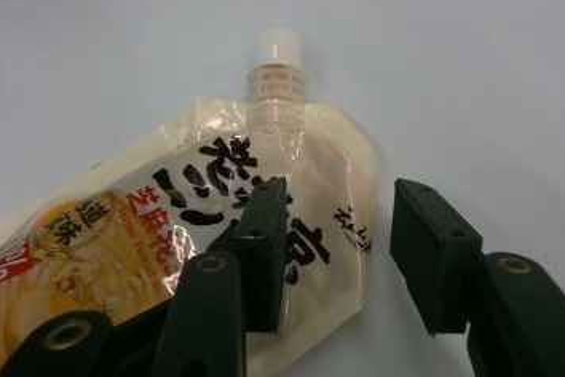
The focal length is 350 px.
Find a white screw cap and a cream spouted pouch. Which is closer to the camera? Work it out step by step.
White screw cap: pixel (280, 45), depth ~ 12.6 cm
Cream spouted pouch: pixel (91, 251), depth ~ 10.0 cm
Comparison: 10.0 < 12.6
Closer: cream spouted pouch
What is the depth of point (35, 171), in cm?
12.7
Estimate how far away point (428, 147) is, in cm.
13.1
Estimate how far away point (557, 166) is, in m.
0.13
